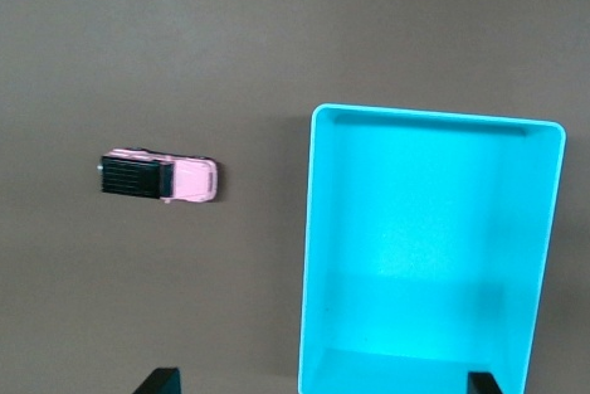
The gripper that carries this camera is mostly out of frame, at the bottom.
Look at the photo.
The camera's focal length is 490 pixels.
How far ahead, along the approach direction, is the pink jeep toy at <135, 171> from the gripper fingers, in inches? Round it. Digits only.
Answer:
14
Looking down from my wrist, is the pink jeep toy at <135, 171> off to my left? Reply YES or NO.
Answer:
YES
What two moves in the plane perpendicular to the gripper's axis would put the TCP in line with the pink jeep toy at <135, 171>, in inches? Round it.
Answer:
left 9, up 2
